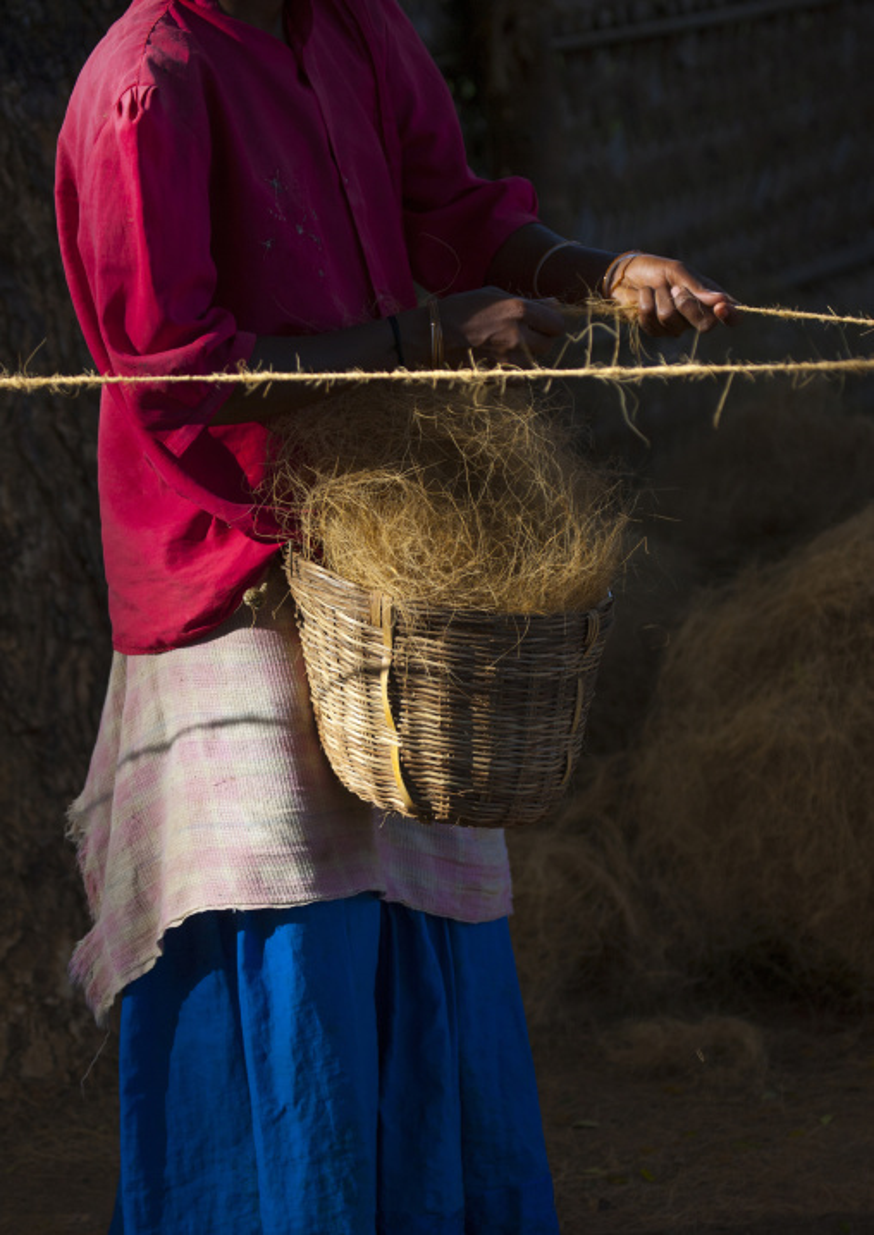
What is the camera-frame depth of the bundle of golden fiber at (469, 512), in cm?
328.0
